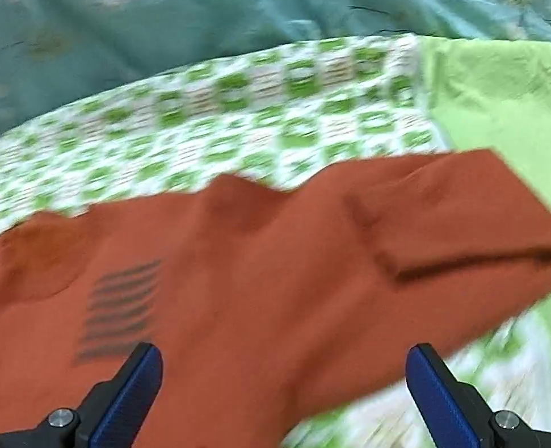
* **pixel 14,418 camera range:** 173mm
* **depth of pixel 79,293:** 272mm
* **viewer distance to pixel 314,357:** 179mm
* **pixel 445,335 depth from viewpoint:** 172mm
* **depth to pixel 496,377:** 148mm
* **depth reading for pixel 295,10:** 371mm
